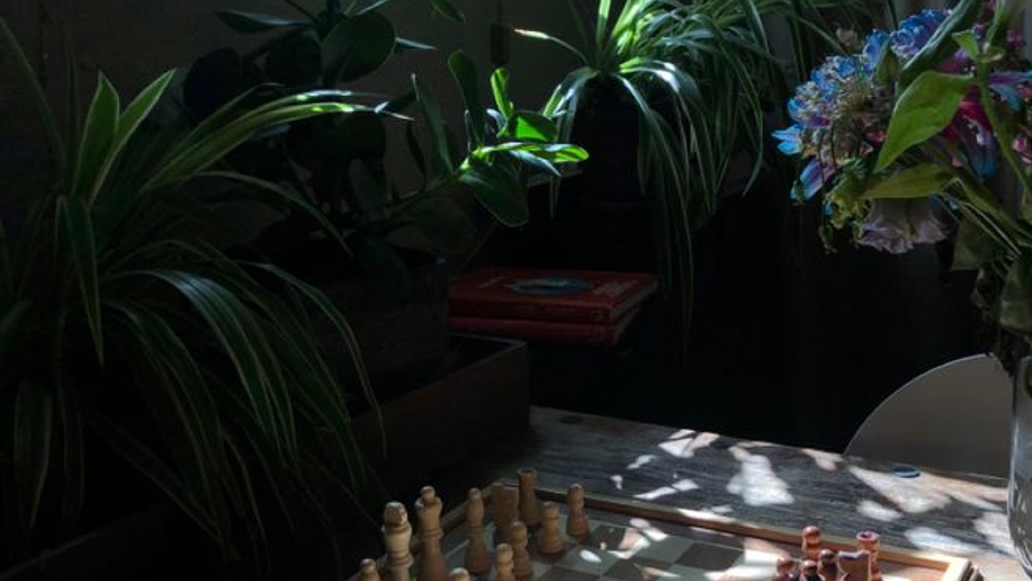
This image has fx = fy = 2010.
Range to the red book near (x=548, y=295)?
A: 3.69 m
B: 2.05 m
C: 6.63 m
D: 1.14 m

B

